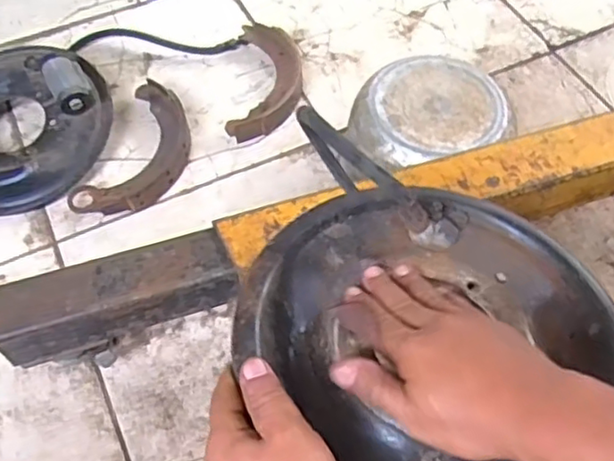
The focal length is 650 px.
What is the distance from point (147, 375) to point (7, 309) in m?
0.19

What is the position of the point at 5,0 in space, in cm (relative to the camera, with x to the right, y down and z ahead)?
(-49.3, -37.6, 106.4)

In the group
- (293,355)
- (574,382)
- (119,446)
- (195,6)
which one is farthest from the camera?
(195,6)

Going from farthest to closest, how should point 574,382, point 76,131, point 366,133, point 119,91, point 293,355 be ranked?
point 119,91 > point 76,131 > point 366,133 > point 293,355 > point 574,382

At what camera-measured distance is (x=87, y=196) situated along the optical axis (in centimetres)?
85.6

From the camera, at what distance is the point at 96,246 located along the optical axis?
2.732 ft

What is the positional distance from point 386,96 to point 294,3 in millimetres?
366

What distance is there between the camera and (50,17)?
1.06 meters

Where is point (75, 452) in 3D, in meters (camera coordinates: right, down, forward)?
(-0.249, 0.238, 0.699)

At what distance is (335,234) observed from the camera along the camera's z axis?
49.5cm

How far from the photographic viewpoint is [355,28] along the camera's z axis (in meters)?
1.04

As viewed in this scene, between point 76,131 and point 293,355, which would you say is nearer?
point 293,355

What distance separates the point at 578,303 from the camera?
0.47 metres

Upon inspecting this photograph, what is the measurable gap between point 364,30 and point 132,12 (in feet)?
1.24

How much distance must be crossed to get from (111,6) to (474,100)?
63.0 centimetres

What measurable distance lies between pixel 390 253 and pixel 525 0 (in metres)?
0.77

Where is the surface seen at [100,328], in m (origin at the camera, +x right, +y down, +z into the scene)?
(-0.202, 0.095, 0.635)

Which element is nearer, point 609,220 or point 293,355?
point 293,355

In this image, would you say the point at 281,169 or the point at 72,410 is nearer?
the point at 72,410

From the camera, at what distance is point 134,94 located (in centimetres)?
94.6

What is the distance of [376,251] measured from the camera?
1.612ft

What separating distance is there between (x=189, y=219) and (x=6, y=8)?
52.0cm

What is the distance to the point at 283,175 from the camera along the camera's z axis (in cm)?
91.3
